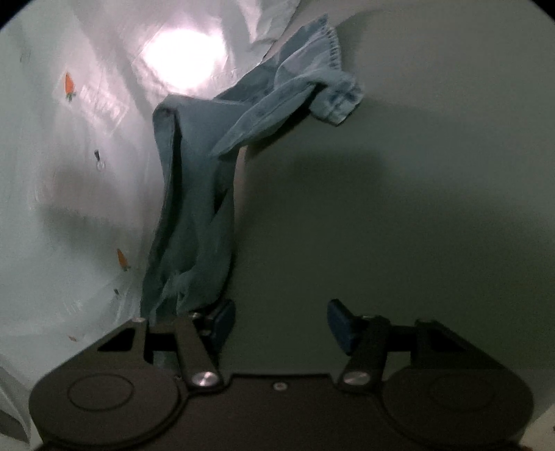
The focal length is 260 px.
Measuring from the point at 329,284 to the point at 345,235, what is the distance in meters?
0.044

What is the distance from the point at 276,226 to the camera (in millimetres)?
298

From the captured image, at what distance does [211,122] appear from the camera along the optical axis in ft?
0.941

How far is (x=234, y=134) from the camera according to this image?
0.254 meters

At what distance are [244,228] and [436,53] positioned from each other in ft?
1.048

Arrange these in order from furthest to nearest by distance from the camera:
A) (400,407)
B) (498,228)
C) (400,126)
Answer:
(400,126), (498,228), (400,407)

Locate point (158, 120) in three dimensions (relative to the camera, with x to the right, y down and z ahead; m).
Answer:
(-0.163, -0.163, 0.289)

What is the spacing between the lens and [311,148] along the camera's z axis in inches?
10.76

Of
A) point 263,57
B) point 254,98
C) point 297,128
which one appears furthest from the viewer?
point 263,57

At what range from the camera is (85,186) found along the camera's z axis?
18.70 inches

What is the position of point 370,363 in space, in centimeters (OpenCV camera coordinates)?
(2.5, 3.3, 6.2)

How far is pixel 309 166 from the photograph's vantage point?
270 mm

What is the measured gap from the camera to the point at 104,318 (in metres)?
0.677

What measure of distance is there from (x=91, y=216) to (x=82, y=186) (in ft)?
0.268

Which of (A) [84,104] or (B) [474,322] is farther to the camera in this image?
(A) [84,104]

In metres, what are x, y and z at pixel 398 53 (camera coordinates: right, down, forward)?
(0.118, -0.190, 0.187)

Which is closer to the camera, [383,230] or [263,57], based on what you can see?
[383,230]

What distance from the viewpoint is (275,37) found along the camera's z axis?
0.452 meters

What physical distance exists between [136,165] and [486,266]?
0.628m

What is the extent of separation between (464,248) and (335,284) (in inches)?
4.29

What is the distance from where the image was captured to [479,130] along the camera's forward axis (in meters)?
0.123

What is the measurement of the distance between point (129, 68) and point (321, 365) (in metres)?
0.618

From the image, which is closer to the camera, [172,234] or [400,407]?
[400,407]
